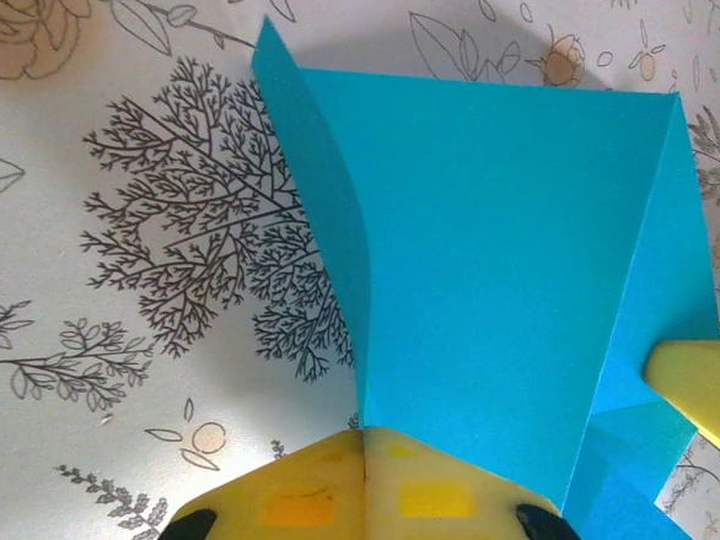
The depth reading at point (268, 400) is 11.1 cm.
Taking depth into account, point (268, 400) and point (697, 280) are 13.7 cm apart.
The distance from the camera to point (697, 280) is 15.1 cm.
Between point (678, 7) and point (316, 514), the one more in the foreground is point (316, 514).
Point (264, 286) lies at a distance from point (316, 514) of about 5.5 cm.
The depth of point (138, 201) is 9.2 cm.
